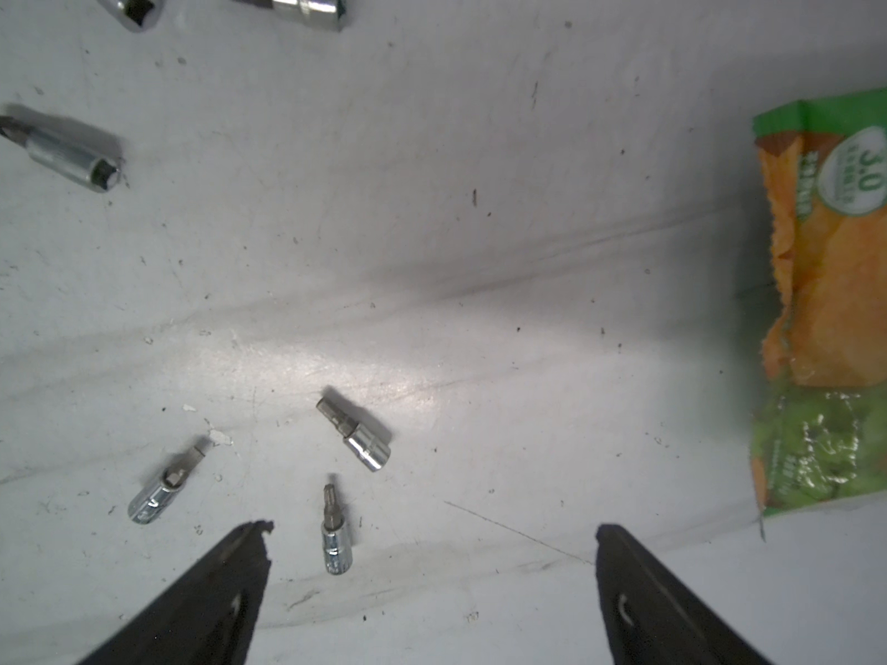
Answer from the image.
To aim directly at the snack bag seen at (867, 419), the end effector must shift, in its own camera frame, up.
The camera is separated from the snack bag by 11cm.
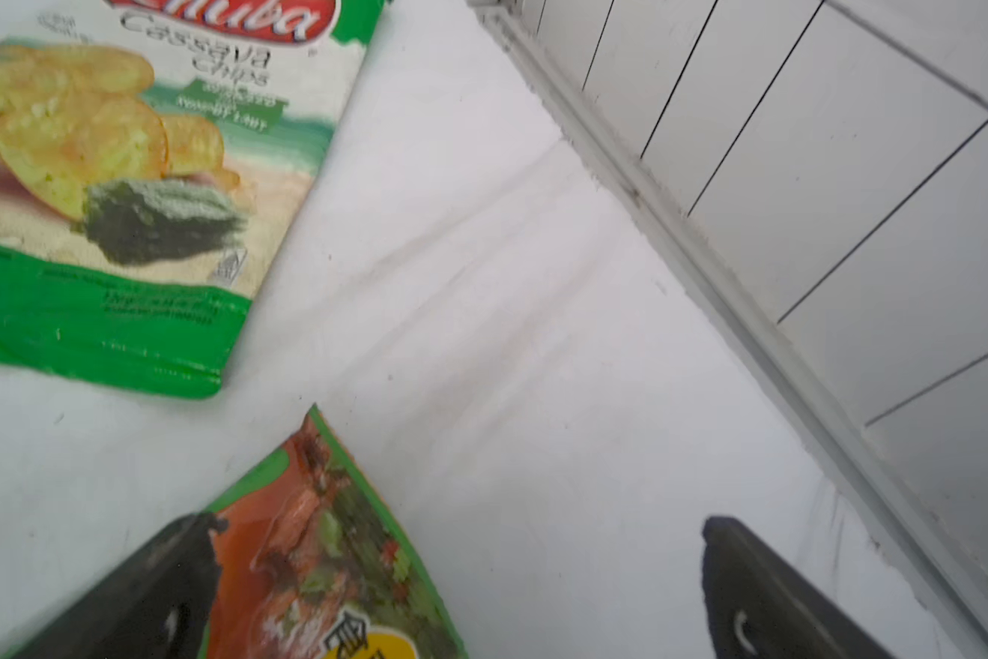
To aim directly at the snack bag seen at (55, 222), the end effector must shift, in its own camera frame, up.
The camera is separated from the snack bag seen at (55, 222) by 19cm.
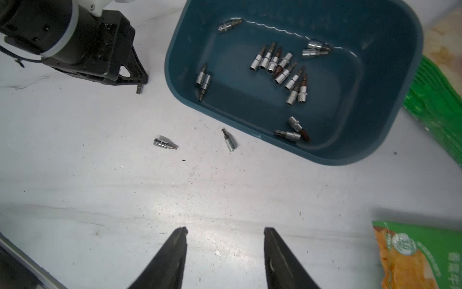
To aim directly at the small green snack bag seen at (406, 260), the end effector must shift, in its own camera frame, down.
The camera is separated from the small green snack bag by 17cm.
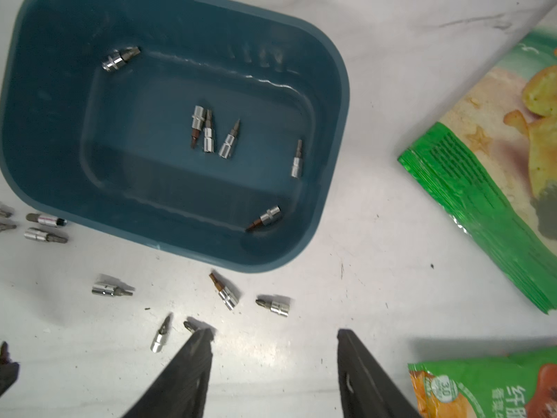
To aim directly at the small green snack bag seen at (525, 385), the end effector must shift, in its own camera frame, down.
The camera is separated from the small green snack bag by 20cm.
